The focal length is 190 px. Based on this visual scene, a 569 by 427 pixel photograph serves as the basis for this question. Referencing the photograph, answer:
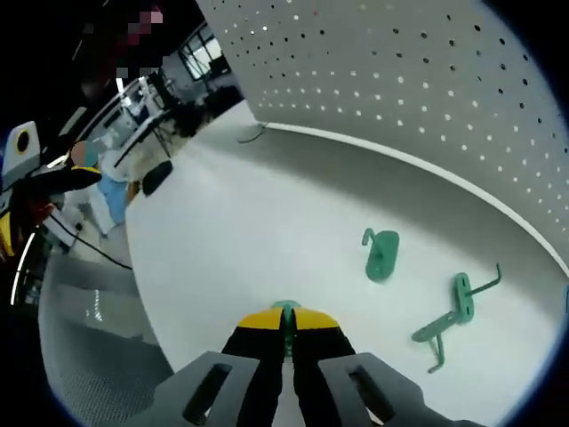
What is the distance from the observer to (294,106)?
24.4 cm

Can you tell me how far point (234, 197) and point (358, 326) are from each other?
20.8cm

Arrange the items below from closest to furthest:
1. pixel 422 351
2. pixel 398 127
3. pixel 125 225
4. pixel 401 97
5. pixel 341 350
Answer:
pixel 341 350 < pixel 422 351 < pixel 401 97 < pixel 398 127 < pixel 125 225

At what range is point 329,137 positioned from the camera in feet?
0.83

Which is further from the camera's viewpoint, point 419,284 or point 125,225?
point 125,225

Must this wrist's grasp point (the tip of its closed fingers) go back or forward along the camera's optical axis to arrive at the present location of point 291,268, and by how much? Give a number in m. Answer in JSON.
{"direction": "forward", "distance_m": 0.038}

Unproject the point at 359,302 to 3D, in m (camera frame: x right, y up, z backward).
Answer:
(0.057, -0.065, -0.132)

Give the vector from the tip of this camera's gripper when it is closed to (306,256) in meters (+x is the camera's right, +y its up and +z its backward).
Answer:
(0.005, 0.022, -0.040)

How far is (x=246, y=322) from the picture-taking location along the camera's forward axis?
0.266 feet

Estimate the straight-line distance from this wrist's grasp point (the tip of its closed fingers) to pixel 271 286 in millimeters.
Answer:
43

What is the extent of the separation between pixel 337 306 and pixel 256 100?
0.33 meters

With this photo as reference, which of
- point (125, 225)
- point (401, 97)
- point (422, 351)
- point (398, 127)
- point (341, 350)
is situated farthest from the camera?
point (125, 225)

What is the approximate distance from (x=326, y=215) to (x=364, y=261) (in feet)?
0.20

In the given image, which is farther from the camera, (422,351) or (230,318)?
(230,318)

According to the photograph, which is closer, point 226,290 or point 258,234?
point 226,290

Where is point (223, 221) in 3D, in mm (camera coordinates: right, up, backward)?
(-80, -1, -224)

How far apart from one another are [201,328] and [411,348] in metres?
0.19

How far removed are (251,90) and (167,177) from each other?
10.55 inches

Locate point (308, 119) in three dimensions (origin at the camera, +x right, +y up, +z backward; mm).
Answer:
(31, 149, -251)

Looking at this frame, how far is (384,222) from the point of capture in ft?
0.53

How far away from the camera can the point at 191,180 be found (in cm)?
31.1

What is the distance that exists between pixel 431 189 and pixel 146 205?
1.658 feet

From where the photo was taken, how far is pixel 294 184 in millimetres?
221

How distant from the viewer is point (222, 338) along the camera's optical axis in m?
0.14

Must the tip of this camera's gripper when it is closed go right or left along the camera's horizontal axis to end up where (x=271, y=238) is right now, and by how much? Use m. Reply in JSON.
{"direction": "left", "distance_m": 0.028}

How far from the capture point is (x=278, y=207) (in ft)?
0.69

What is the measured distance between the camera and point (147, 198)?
0.35 meters
